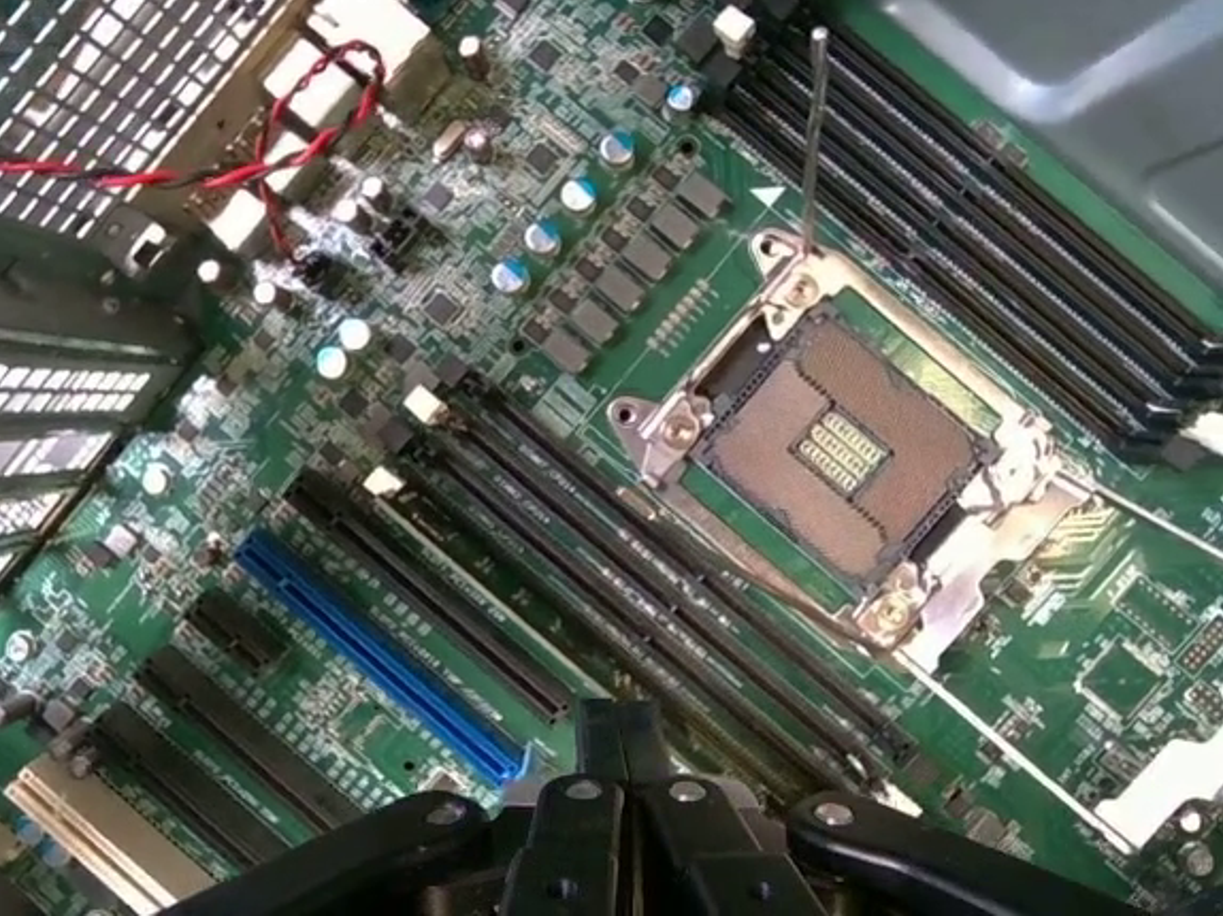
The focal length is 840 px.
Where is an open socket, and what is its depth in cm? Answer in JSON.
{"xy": [866, 435], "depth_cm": 21.1}
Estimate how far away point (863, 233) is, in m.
0.211
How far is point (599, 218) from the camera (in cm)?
21.5
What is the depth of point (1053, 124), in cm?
20.3
